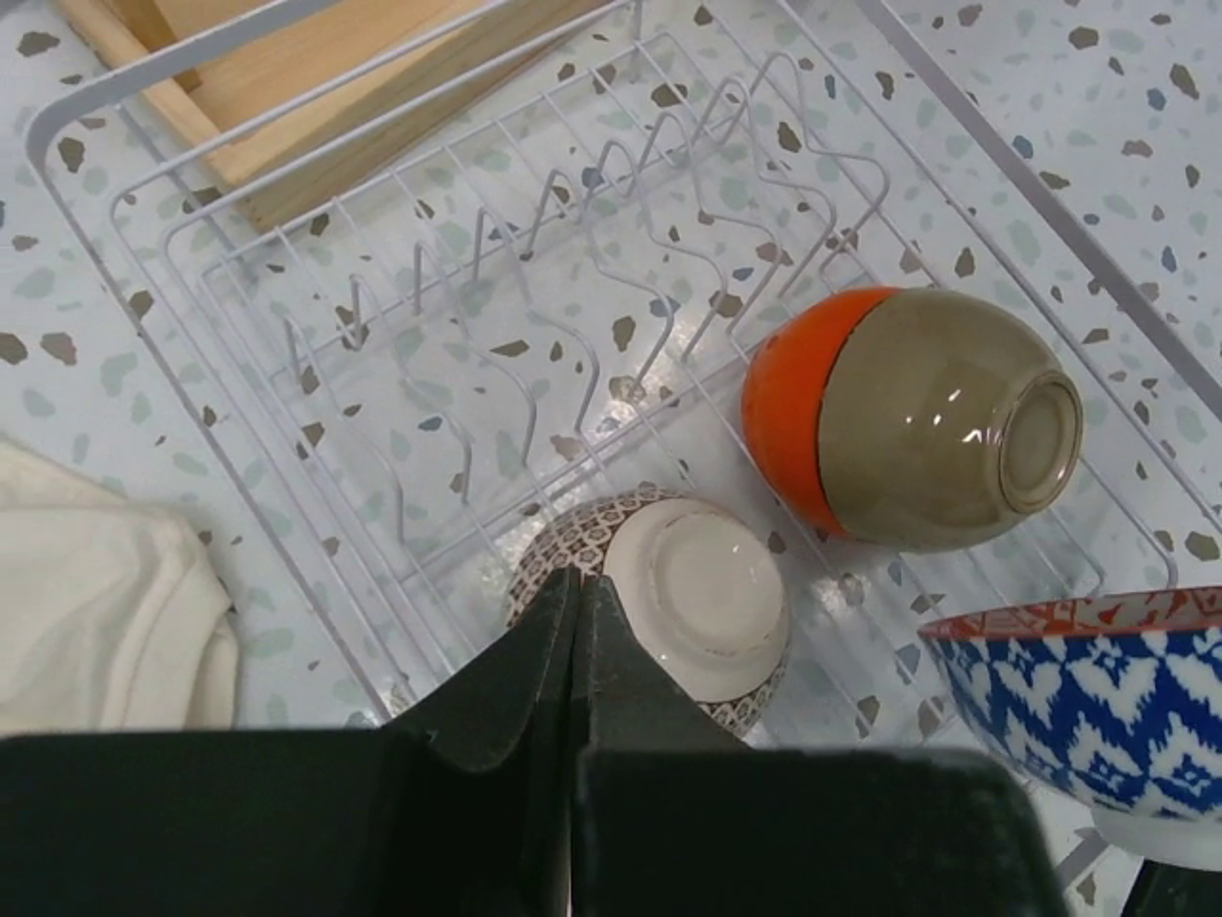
<question>Is the pale-footed bowl seen at column 692, row 602 farther from the camera than the dish rack, or is it the other way around? Reply in plain English.</question>
<answer>Of the pale-footed bowl seen at column 692, row 602 and the dish rack, the more distant from the viewpoint is the dish rack.</answer>
<question>Please work out how wide the orange bowl seen at column 917, row 417 is. Give it in centimetres. Reply in plain English.</question>
<answer>Edge to edge, the orange bowl seen at column 917, row 417 spans 13.1 cm.</answer>
<question>How far from the camera would you say the orange bowl seen at column 917, row 417 is in centimetres? Reply in plain English.</question>
<answer>Seen from the camera, the orange bowl seen at column 917, row 417 lies at a depth of 27.2 cm.</answer>
<question>What is the true 3D distance from the orange bowl seen at column 917, row 417 to the pale-footed bowl seen at column 692, row 602 in centimetres? Reply in plain English.</question>
<answer>Between the orange bowl seen at column 917, row 417 and the pale-footed bowl seen at column 692, row 602, the distance is 10.9 cm.</answer>
